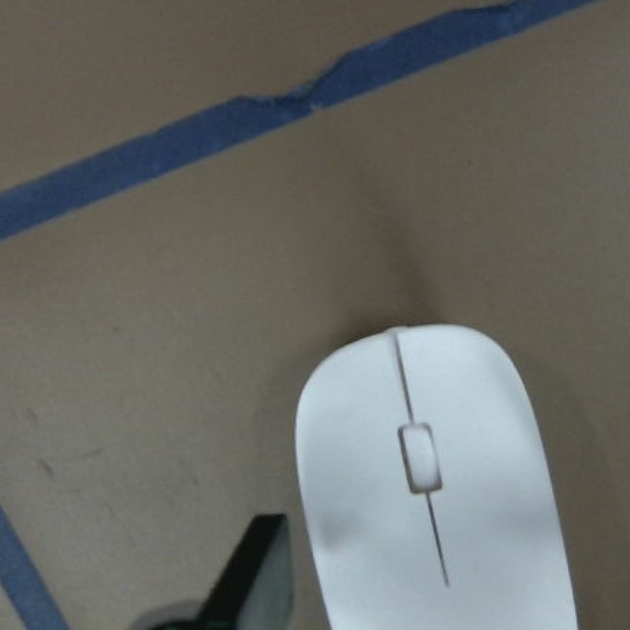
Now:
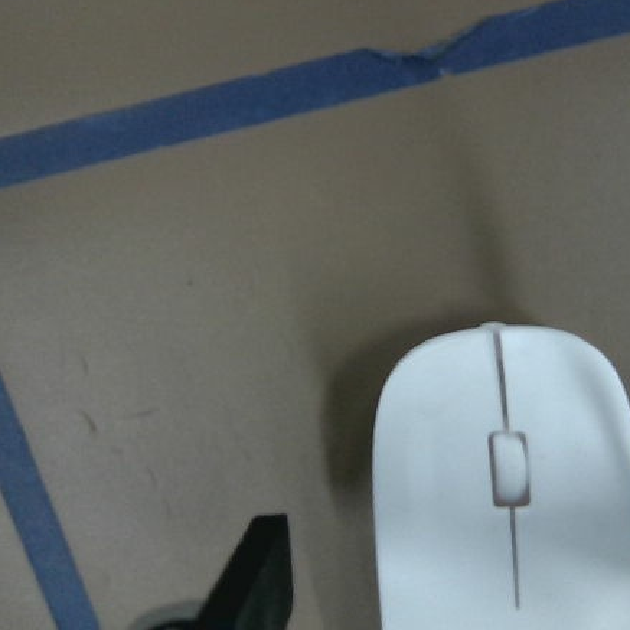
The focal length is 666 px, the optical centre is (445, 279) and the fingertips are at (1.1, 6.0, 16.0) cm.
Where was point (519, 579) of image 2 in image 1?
[445, 559]
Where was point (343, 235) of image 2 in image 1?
[250, 266]
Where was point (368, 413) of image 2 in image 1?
[290, 424]
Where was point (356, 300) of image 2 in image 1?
[271, 323]
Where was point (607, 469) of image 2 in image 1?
[511, 448]
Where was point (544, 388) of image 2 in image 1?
[442, 381]
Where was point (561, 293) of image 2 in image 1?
[458, 292]
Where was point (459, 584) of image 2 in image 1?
[390, 570]
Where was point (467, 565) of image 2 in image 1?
[395, 552]
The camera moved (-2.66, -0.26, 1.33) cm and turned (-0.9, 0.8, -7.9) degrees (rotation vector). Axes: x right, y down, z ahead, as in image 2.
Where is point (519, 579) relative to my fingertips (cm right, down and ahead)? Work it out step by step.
Match in image 1: (445, 559)
Lens distortion: small
Without the rotation = (445, 559) rotated by (0.9, -0.8, 7.9) degrees = (398, 544)
Parallax in x = 398 - 519 = -121 px
Pixels from centre = 398 - 445 = -47 px
Depth = (focal length * move right - pixels from centre * move ahead) / parallax = (666 * (-2.66) - (-47) * 1.33) / (-121) = (-1771.56 - (-62.51)) / (-121) = -1709.05 / (-121) = 14.1 cm
Right of the camera = (x - centre x) * depth / focal length = (519 - 445) * 14.1 / 666 = 1.6 cm
Down from the camera = (y - centre y) * depth / focal length = (579 - 279) * 14.1 / 666 = 6.4 cm
From the fingertips = (right, down, depth) - fingertips = (1.6, 6.4, 14.1) - (1.1, 6.0, 16.0) = (0.5, 0.4, -1.9) cm
Between the fingers? yes
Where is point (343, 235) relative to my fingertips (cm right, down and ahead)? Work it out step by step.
Match in image 1: (250, 266)
Lens distortion: small
Without the rotation = (250, 266) rotated by (0.9, -0.8, 7.9) degrees = (244, 228)
Parallax in x = 244 - 343 = -99 px
Pixels from centre = 244 - 445 = -201 px
Depth = (focal length * move right - pixels from centre * move ahead) / parallax = (666 * (-2.66) - (-201) * 1.33) / (-99) = (-1771.56 - (-267.33)) / (-99) = -1504.23 / (-99) = 15.2 cm
Right of the camera = (x - centre x) * depth / focal length = (343 - 445) * 15.2 / 666 = -2.3 cm
Down from the camera = (y - centre y) * depth / focal length = (235 - 279) * 15.2 / 666 = -1.0 cm
From the fingertips = (right, down, depth) - fingertips = (-2.3, -1.0, 15.2) - (1.1, 6.0, 16.0) = (-3.4, -7.0, -0.8) cm
Between the fingers? no
